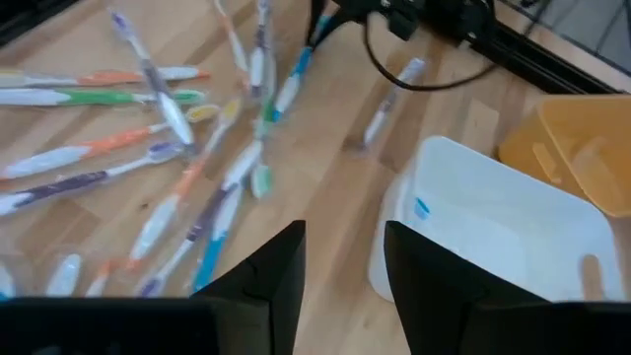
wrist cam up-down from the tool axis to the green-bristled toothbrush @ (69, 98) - 0.9 inches up
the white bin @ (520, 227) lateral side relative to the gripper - right
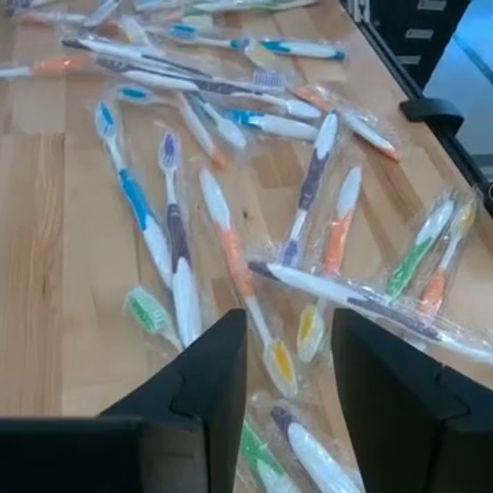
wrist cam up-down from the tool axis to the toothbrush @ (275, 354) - 3.1 inches down
